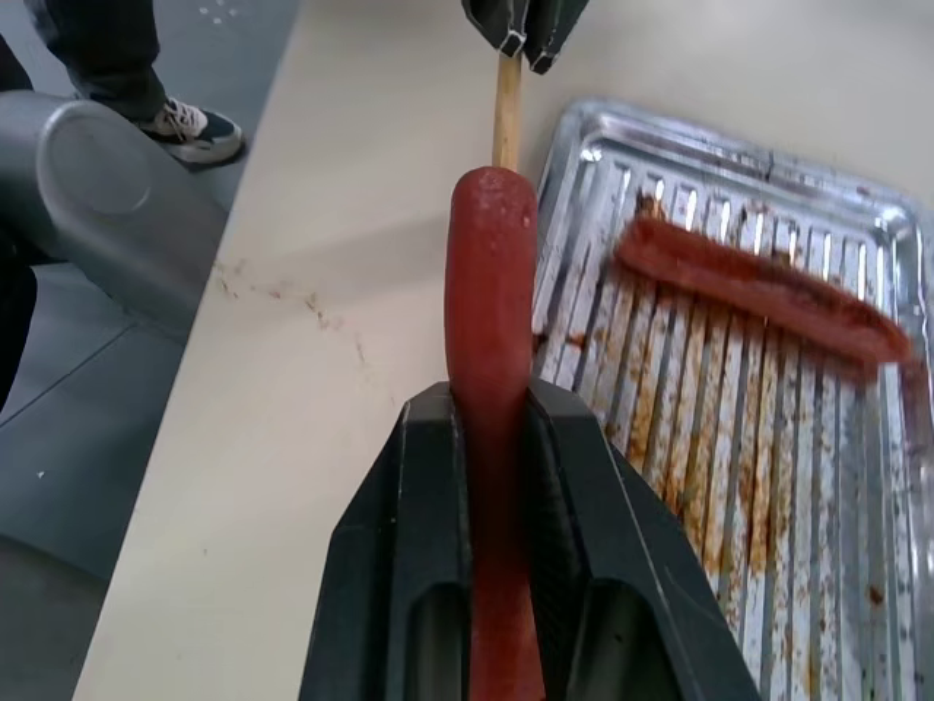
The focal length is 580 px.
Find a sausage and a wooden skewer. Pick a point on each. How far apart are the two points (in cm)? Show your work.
Sausage: at (799, 303), depth ~ 18.2 cm
Wooden skewer: at (507, 117), depth ~ 11.6 cm
Gap in the image plane ~ 10.4 cm
Depth gap = 18.2 - 11.6 = 6.6 cm
Straight-line distance = sqrt(gap in the image plane**2 + depth gap**2) = sqrt(10.4**2 + 6.6**2) = 12.3 cm
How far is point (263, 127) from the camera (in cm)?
20.6
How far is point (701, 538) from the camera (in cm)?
16.6
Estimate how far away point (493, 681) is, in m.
0.082
